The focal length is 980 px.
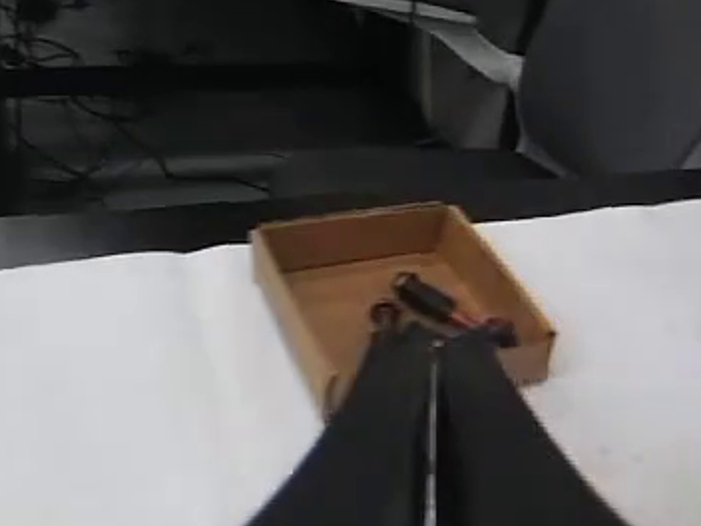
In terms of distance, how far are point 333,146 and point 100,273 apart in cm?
164.1

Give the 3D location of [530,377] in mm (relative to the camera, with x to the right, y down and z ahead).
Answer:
(113, 71, 622)

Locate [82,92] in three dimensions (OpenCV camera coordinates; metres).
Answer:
(-0.617, -0.395, 2.298)

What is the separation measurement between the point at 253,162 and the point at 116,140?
0.306 m

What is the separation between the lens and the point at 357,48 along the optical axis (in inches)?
102.47

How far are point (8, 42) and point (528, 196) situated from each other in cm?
204.0

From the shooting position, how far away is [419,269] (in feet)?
2.351

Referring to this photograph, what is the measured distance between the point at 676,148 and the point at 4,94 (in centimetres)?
159.8

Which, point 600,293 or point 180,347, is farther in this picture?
point 600,293

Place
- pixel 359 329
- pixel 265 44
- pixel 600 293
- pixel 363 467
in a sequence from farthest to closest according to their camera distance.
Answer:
pixel 265 44, pixel 600 293, pixel 359 329, pixel 363 467

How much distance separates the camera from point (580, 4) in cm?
133.5

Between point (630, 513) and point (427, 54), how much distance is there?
1781 mm

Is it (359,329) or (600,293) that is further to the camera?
(600,293)

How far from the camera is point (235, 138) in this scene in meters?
2.273

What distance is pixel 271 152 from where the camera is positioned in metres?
2.241

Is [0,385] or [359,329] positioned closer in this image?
[0,385]

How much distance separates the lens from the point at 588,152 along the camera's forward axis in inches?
52.60

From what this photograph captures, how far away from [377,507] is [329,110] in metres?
2.381

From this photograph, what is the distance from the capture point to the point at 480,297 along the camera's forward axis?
686mm

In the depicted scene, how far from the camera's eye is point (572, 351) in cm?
66.2

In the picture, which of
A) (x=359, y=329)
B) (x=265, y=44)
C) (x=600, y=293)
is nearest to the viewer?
(x=359, y=329)

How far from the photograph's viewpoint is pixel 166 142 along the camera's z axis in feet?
7.300

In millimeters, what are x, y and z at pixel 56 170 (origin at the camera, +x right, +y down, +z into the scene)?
(-609, -196, 2096)
